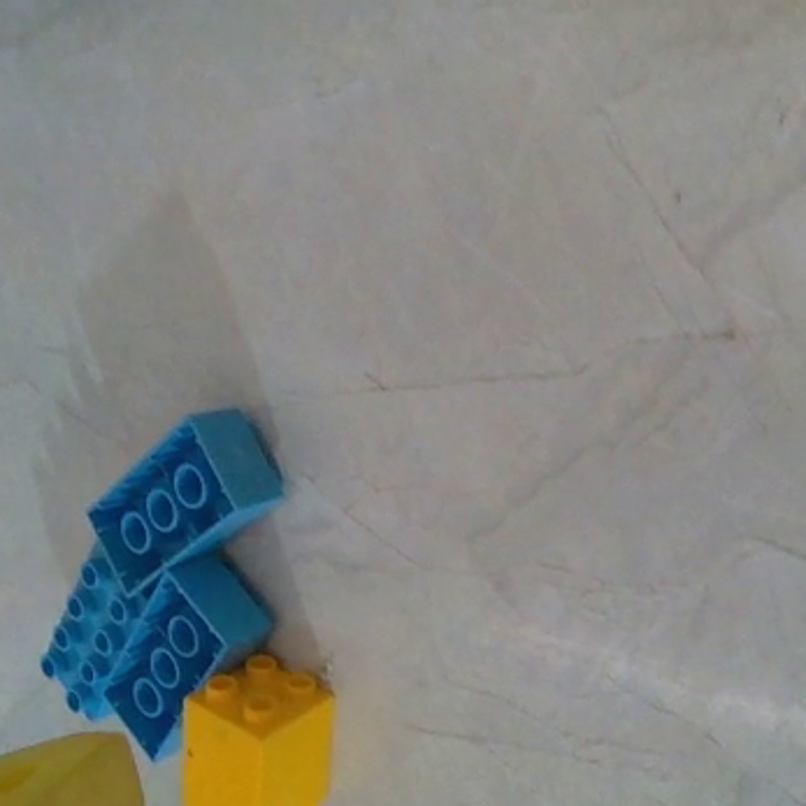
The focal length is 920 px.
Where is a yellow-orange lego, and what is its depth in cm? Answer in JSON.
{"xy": [261, 725], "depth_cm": 25.8}
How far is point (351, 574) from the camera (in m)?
0.267
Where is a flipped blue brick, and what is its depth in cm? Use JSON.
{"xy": [210, 477], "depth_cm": 26.1}
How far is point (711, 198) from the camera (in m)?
0.194
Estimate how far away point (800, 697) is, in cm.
20.2
